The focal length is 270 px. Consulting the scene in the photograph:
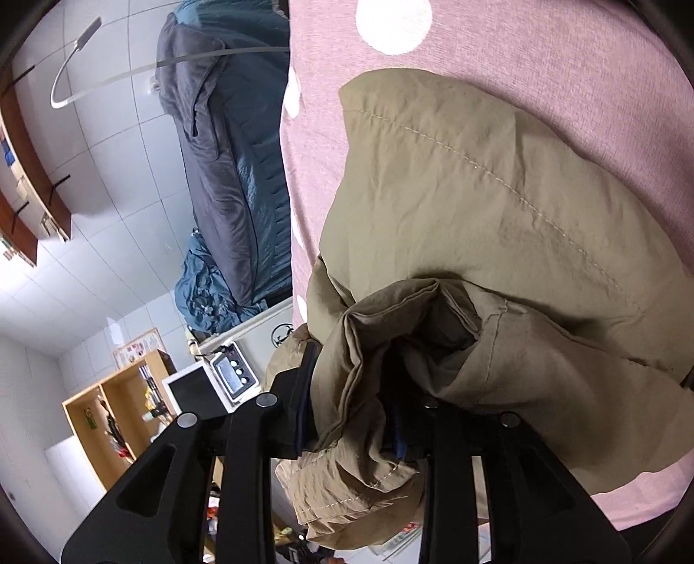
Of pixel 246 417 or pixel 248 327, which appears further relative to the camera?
pixel 248 327

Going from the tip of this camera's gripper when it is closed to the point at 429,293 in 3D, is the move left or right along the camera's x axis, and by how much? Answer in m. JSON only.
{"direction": "right", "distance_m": 0.029}

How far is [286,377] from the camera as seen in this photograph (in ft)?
0.326

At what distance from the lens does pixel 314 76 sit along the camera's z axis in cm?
20.8

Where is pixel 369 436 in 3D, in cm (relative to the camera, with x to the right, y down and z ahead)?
(0.8, 5.4, 8.5)

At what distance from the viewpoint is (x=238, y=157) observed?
0.658 metres

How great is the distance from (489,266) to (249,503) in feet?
0.328

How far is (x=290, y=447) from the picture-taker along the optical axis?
0.068 metres

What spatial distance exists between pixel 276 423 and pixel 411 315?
0.061 meters

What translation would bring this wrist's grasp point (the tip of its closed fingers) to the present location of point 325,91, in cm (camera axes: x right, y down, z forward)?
(-2.4, -22.7, 8.1)

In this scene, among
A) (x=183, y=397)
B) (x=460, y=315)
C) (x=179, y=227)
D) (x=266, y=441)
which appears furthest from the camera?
(x=179, y=227)

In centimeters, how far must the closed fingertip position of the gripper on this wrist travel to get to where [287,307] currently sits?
118.5

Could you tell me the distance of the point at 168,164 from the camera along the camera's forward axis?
1146 mm

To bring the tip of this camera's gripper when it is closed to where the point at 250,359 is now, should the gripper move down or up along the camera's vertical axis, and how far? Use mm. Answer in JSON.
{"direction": "down", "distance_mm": 288}

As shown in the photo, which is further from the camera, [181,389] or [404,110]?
[181,389]

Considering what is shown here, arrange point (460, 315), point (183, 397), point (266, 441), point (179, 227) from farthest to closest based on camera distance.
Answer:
point (179, 227)
point (183, 397)
point (460, 315)
point (266, 441)

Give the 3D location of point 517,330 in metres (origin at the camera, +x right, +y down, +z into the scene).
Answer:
(0.054, 0.014, 0.072)

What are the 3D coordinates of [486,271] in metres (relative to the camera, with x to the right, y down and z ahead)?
(0.049, -0.005, 0.086)

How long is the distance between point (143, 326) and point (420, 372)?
2.798 metres

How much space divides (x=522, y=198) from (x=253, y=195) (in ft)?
3.053

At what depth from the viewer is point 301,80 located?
22.4 cm

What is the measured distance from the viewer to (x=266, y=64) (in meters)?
0.454

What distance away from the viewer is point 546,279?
0.067m

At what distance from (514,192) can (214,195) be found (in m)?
0.891

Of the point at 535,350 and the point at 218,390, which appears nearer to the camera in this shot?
the point at 535,350

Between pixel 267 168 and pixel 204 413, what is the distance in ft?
3.741

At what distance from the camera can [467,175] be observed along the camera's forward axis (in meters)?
0.077
